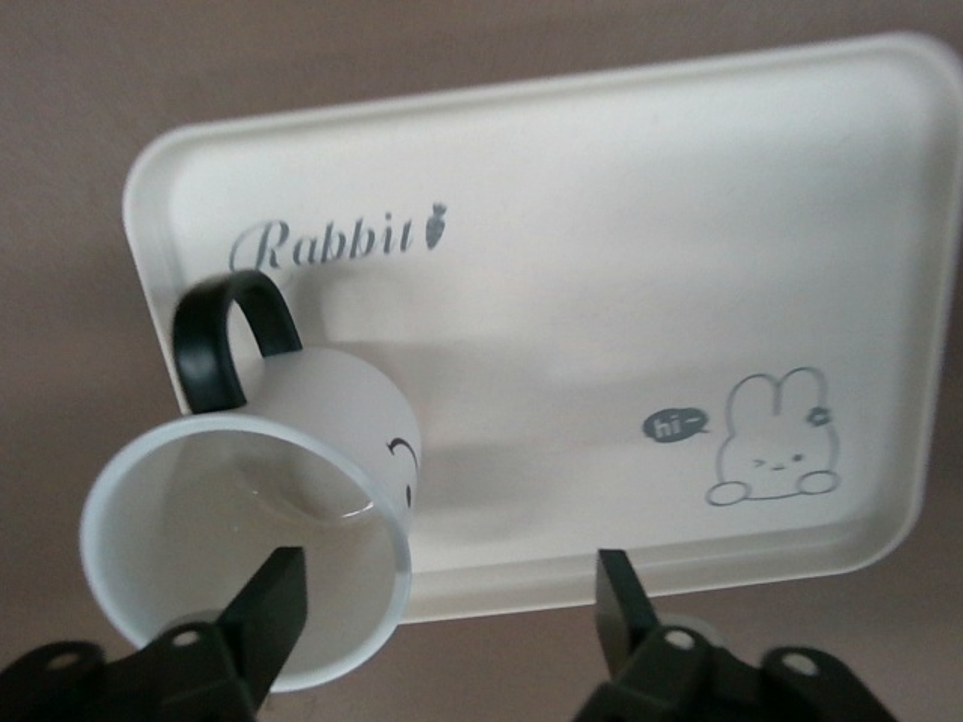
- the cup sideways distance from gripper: left by 0.091m
